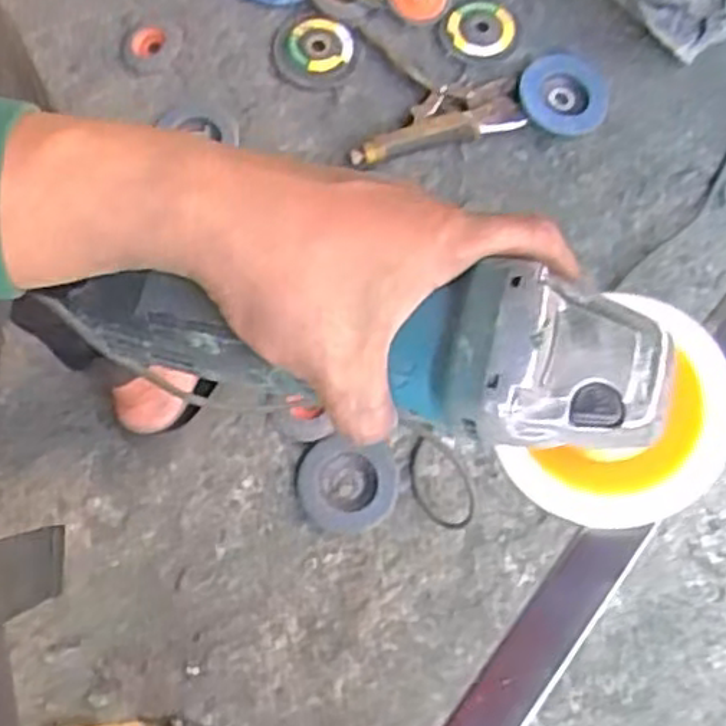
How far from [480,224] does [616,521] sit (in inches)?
5.38

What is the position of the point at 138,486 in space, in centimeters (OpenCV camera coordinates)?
(-21.2, 11.7, 84.3)

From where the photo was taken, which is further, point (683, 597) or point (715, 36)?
point (715, 36)

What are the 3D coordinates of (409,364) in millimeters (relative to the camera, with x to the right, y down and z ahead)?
(17, 1, 329)

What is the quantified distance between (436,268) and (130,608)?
1.967 feet

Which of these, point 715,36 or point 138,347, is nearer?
point 138,347

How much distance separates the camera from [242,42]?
3.284ft

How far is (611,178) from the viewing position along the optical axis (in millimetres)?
941

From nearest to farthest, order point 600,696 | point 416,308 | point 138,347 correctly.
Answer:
point 416,308
point 138,347
point 600,696

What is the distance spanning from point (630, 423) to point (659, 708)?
559mm

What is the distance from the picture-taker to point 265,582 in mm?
811

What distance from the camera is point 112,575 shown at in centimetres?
81.9

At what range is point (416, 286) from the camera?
0.320 meters

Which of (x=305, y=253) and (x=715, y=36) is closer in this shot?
(x=305, y=253)

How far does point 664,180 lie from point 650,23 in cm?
18.6

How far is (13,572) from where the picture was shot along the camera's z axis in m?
0.359

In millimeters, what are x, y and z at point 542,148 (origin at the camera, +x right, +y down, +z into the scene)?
(192, -229, 947)

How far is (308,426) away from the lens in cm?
84.6

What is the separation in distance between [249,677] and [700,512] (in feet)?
1.441

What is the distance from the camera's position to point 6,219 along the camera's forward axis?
0.281 m

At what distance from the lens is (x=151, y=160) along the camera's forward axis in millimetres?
290

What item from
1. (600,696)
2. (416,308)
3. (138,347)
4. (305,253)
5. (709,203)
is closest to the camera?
(305,253)

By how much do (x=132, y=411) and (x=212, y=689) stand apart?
25.5 cm
